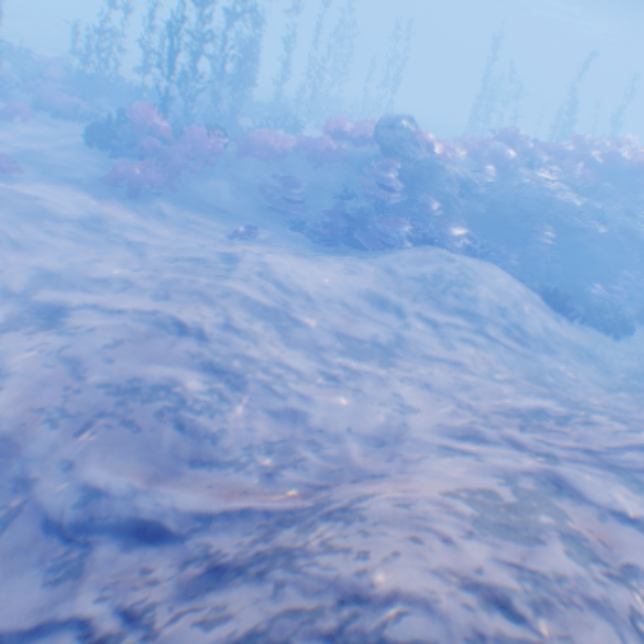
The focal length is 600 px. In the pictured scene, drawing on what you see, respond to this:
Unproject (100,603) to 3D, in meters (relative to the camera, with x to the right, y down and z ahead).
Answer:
(-1.65, 2.07, 5.28)

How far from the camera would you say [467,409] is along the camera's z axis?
8923mm

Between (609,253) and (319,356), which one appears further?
(609,253)

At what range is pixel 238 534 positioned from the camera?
577cm

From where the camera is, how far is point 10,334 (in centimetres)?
925

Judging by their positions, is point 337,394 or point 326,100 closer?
point 337,394

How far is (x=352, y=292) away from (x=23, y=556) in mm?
7863

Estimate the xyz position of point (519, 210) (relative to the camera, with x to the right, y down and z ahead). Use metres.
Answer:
(6.54, -3.71, 18.83)

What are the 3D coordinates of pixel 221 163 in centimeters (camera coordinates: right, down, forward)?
(-305, -500, 1843)

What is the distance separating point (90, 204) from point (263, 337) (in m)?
8.04

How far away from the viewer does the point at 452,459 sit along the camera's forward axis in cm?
685

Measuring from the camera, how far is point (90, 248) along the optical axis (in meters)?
13.3

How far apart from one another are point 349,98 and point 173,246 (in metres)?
38.2

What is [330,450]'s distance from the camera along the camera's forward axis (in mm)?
7564

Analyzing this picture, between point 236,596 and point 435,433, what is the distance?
396cm

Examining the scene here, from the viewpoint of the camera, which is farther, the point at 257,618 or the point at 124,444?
the point at 124,444

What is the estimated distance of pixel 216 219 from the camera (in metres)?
16.8

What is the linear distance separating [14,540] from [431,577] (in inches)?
160

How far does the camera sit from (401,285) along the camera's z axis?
1324cm

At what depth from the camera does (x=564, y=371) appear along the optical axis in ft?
39.4

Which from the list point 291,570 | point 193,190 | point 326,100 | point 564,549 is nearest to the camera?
point 291,570

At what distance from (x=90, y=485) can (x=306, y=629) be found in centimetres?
360

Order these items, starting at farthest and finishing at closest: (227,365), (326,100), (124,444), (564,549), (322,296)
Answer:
1. (326,100)
2. (322,296)
3. (227,365)
4. (124,444)
5. (564,549)
